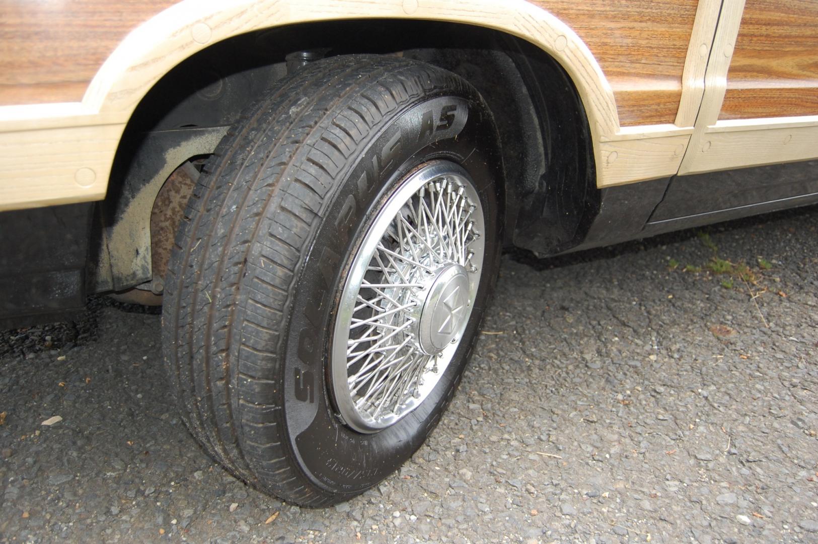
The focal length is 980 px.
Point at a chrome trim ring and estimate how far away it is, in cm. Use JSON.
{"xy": [408, 297], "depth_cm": 133.0}
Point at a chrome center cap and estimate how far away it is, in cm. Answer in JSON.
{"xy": [443, 309], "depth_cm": 136.5}
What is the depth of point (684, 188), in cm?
149.1
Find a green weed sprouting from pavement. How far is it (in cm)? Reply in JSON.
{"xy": [724, 266], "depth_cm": 207.7}
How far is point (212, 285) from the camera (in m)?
1.13
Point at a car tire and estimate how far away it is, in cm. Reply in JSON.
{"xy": [323, 275], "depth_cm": 115.3}
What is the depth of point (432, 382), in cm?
146.6
